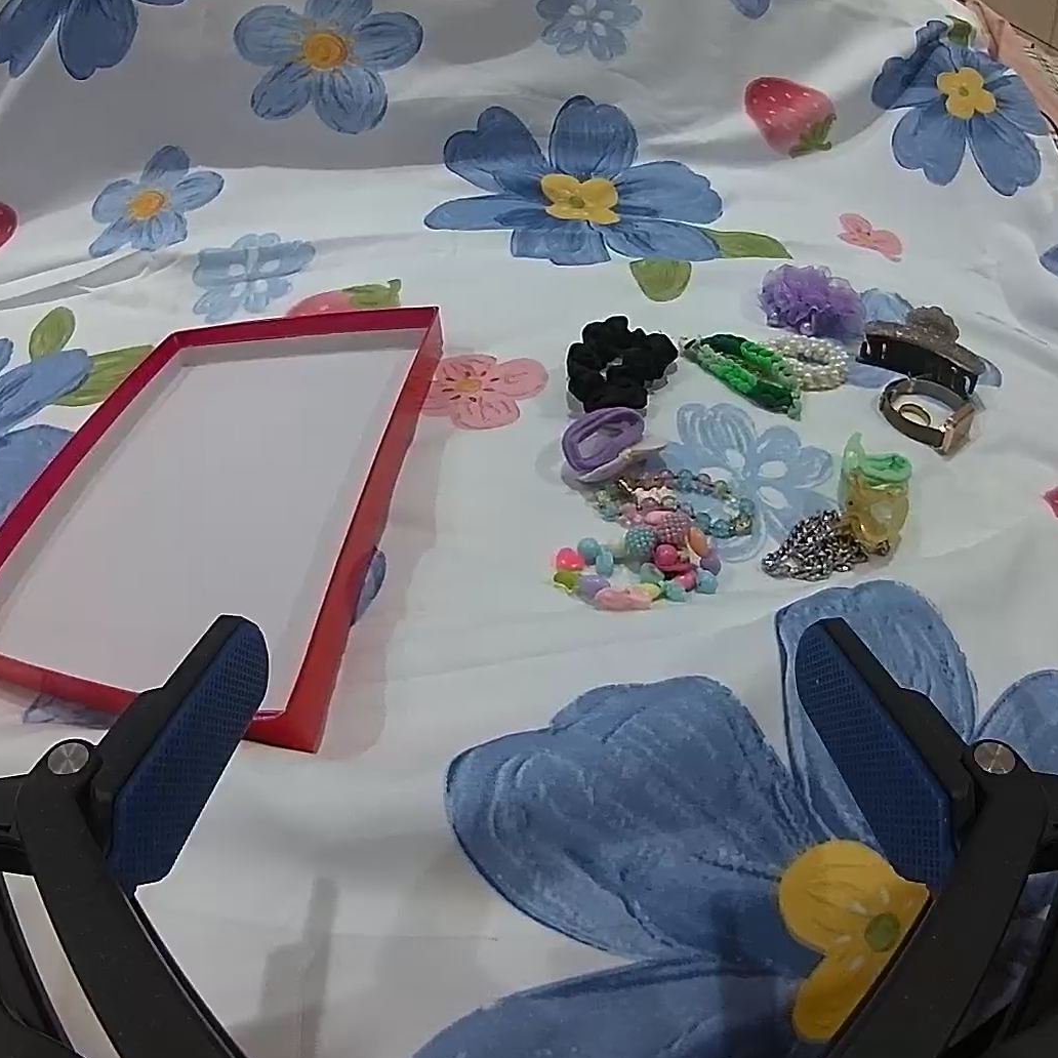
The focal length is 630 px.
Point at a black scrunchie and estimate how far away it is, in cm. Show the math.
Pixel: (614, 363)
Edge pixels: (576, 342), (647, 387)
Size in the image = sqrt((647 - 576)^2 + (387 - 342)^2) = 84 px
Physical size: about 4.8 cm
Distance = focal length * physical size / size in the image = 630 * 4.8 / 84 = 36.0 cm
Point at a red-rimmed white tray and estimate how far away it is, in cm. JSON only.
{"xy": [233, 478], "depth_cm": 31.2}
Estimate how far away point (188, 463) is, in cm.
32.3
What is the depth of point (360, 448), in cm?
32.8
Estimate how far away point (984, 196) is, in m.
0.550
